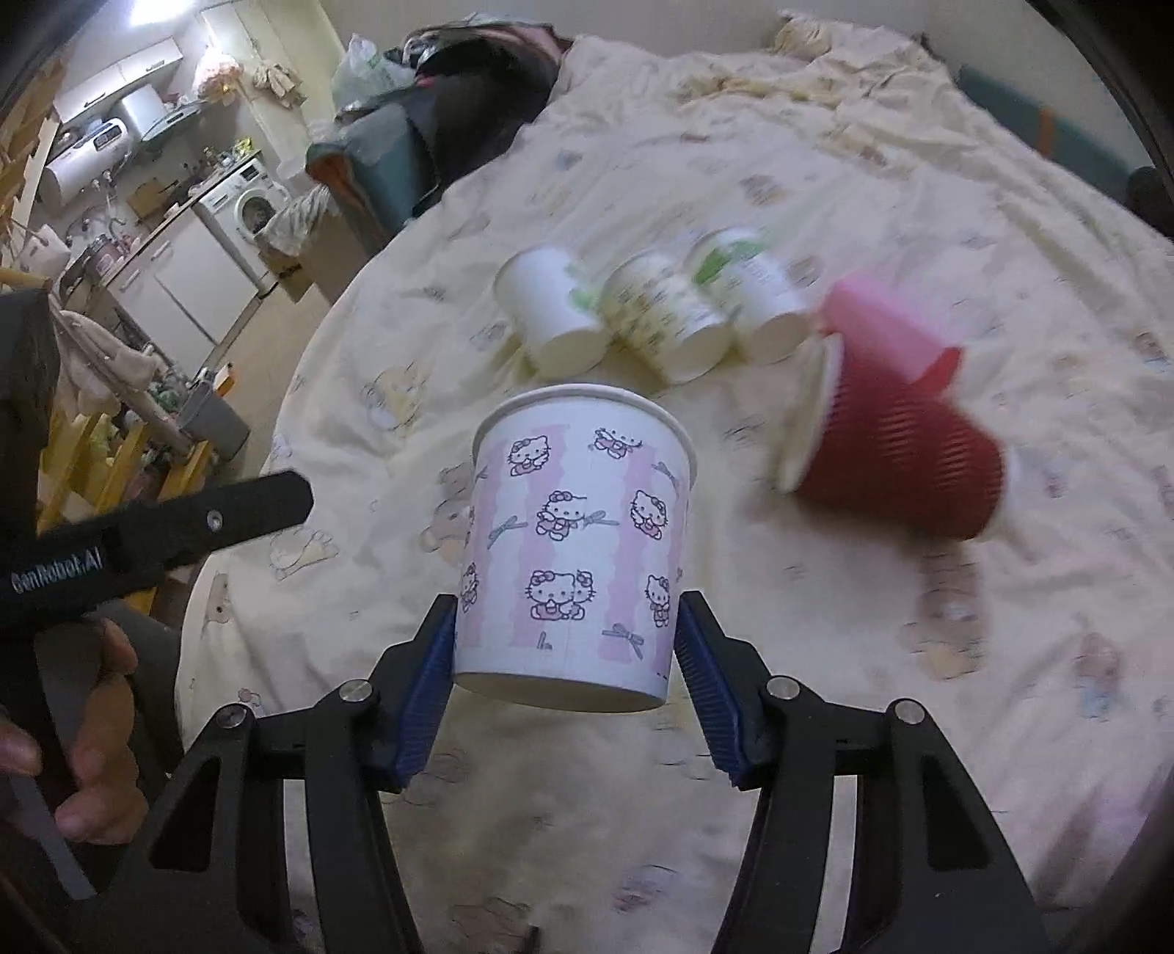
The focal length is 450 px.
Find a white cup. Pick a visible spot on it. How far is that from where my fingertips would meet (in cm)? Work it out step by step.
Where the fingertips would meet: pixel (571, 612), depth ~ 12.9 cm
White cup: pixel (585, 472), depth ~ 10.5 cm
Ahead = object depth - fingertip depth = 10.5 - 12.9 = -2.4 cm
Right of the fingertips ~ 0.3 cm
Down from the fingertips ~ -4.0 cm
Straight-line distance = sqrt(ahead**2 + right**2 + down**2) = sqrt((-2.4)**2 + 0.3**2 + (-4.0)**2) = 4.7 cm
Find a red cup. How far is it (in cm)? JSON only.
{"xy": [870, 445], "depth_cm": 17.2}
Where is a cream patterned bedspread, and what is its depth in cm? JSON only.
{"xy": [596, 829], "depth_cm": 16.3}
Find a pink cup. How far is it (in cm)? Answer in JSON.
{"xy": [878, 326], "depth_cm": 22.3}
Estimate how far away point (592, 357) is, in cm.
30.6
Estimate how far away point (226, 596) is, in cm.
24.6
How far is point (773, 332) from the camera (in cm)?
25.2
